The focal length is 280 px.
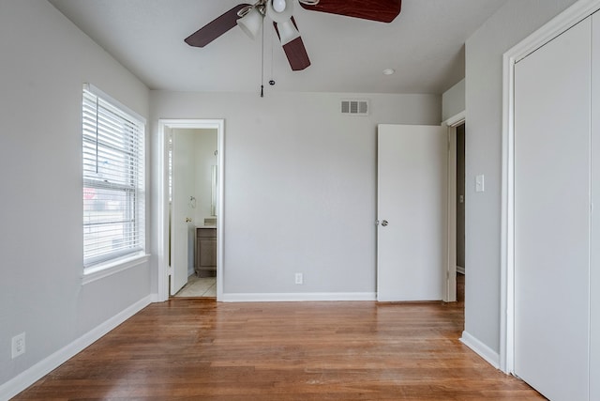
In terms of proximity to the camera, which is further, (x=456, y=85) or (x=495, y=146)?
(x=456, y=85)

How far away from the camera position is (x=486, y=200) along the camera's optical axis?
2.07 meters

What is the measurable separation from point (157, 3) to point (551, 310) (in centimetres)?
304

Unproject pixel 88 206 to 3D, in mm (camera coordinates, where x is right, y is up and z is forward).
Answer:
(-1735, -46, 2322)

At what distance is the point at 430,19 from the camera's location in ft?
6.61

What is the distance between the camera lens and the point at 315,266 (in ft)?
10.9

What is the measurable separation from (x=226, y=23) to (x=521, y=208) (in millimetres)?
2101

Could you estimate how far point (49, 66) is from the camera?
6.25 feet

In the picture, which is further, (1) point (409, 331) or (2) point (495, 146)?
(1) point (409, 331)

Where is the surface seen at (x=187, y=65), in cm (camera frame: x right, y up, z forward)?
(-106, 128, 268)

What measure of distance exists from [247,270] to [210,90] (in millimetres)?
2140

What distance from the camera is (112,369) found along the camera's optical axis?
1938mm

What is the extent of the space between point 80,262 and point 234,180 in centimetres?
162

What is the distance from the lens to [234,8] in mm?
1459

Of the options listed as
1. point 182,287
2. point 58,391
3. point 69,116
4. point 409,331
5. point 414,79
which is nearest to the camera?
point 58,391

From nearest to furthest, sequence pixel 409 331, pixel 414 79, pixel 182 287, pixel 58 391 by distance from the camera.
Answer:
1. pixel 58 391
2. pixel 409 331
3. pixel 414 79
4. pixel 182 287

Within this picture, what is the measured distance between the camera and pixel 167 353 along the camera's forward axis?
2141mm

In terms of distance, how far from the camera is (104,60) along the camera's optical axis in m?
2.47

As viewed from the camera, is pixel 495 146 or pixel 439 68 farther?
pixel 439 68

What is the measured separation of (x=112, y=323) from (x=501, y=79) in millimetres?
3697

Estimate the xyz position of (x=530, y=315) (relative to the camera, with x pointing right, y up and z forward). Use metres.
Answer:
(1.42, -0.70, 1.74)

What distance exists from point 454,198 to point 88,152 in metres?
3.65

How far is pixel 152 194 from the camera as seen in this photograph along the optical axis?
10.8 feet
